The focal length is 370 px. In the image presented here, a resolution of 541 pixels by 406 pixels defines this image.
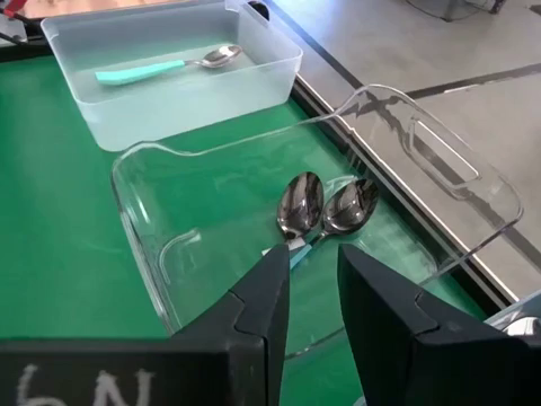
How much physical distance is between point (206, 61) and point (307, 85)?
14.0cm

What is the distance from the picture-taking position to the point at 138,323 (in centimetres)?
28.1

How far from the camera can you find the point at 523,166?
5.681 feet

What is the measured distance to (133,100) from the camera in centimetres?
35.4

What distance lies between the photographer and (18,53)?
47.9 centimetres

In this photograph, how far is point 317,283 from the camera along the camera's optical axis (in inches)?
12.32

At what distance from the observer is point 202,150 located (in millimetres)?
405

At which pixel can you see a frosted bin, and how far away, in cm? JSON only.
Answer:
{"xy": [265, 68], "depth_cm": 41.0}

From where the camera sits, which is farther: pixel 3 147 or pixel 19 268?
pixel 3 147

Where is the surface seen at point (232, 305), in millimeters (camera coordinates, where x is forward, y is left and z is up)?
(69, 7, -19)

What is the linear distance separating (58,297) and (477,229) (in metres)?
0.341

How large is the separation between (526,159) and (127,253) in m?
2.038

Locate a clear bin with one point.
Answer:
[423,158]

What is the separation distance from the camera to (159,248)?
12.71 inches

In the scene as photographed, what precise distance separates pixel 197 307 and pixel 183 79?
12.33 inches

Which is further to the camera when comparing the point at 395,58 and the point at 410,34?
the point at 410,34

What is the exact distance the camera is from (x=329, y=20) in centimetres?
253.8

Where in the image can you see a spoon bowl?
[523,327]

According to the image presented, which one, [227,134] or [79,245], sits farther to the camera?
[227,134]

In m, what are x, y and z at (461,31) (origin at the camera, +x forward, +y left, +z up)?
(2.625, -1.411, 1.269)
